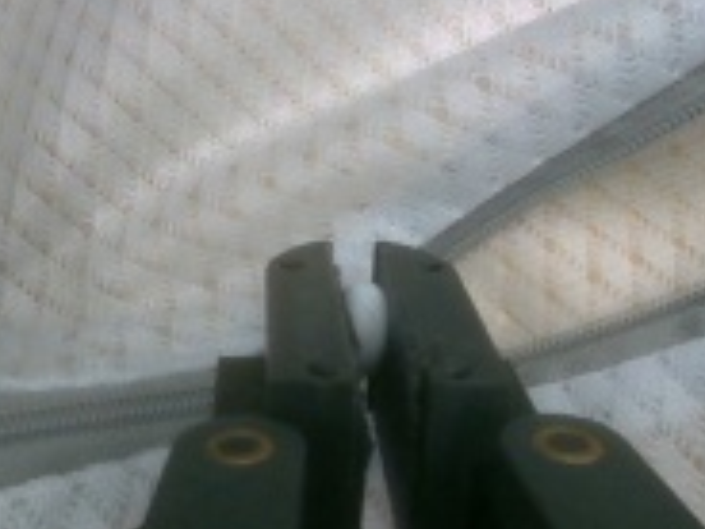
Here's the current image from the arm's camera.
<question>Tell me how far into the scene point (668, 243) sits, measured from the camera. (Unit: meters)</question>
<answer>0.110 m</answer>
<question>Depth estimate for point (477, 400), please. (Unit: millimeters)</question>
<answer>72 mm</answer>
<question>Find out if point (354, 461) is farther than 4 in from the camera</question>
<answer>no</answer>
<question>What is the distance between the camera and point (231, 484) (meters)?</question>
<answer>0.062 m</answer>
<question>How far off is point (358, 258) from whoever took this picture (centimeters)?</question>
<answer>10.8 cm</answer>
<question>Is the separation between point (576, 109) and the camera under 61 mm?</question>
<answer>no</answer>
